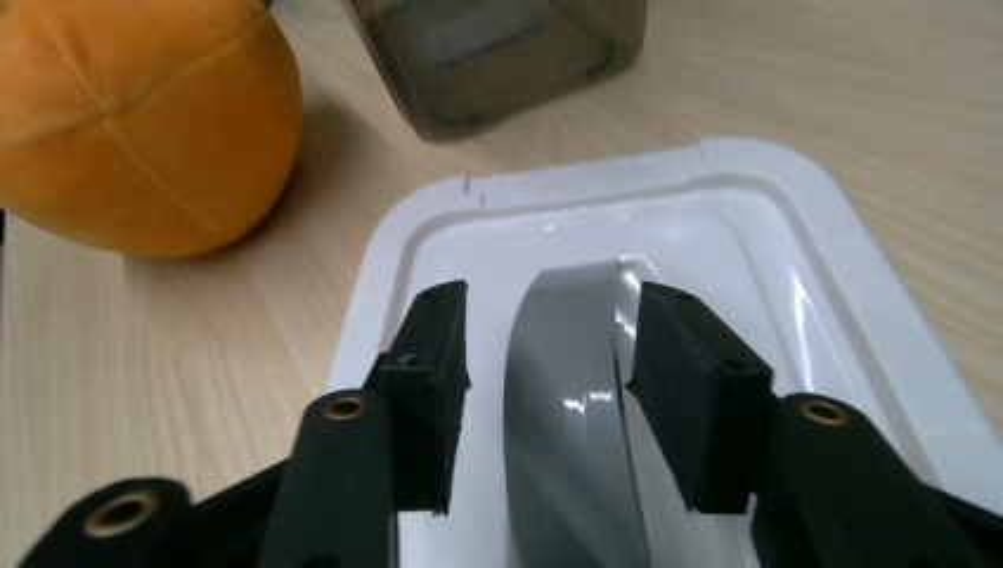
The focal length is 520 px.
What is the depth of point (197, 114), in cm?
17.7
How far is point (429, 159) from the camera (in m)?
0.245
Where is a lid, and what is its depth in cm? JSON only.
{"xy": [758, 226], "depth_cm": 18.0}
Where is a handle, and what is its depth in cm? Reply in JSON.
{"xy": [573, 415], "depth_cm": 8.2}
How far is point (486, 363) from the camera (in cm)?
16.7
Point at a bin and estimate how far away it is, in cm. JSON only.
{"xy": [509, 53], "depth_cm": 22.5}
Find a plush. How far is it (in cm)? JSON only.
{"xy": [140, 119], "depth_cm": 16.5}
